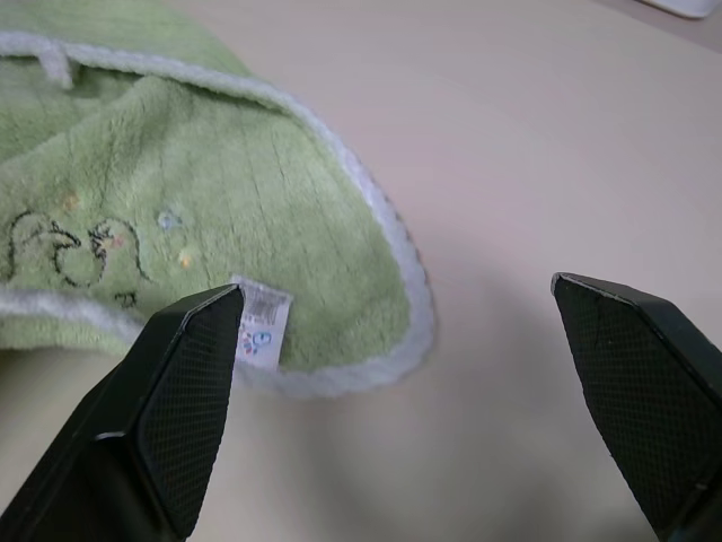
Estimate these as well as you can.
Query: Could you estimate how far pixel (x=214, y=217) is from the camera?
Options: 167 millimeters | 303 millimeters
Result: 167 millimeters
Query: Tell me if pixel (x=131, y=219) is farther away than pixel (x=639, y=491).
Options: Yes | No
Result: Yes
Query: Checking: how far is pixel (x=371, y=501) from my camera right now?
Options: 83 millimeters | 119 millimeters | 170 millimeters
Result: 119 millimeters
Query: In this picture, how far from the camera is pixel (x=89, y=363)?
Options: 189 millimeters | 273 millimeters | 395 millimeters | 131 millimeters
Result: 131 millimeters
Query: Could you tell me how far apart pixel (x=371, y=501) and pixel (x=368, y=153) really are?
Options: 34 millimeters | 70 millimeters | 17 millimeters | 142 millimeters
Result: 142 millimeters
